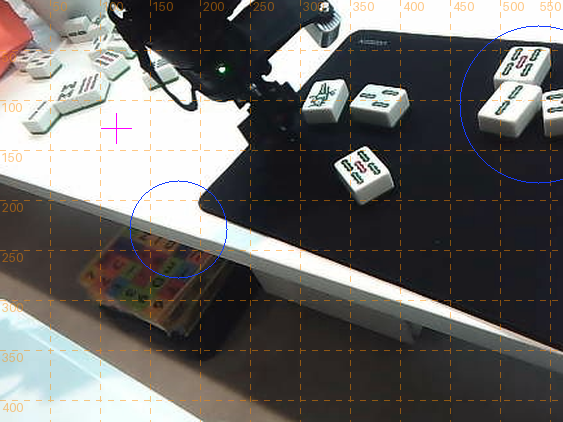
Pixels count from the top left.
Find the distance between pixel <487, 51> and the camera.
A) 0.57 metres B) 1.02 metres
A)
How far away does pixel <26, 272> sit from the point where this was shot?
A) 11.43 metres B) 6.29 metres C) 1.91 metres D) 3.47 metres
C)
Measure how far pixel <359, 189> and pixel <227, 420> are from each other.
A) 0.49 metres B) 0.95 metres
B)
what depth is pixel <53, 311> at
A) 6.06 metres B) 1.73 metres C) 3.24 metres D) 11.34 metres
B)
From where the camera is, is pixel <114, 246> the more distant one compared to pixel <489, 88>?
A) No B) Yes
B)
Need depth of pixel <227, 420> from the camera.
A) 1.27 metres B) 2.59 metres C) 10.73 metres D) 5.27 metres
A)
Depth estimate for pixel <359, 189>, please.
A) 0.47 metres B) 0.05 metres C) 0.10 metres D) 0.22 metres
A)
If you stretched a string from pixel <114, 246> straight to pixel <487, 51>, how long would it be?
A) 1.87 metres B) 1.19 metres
B)
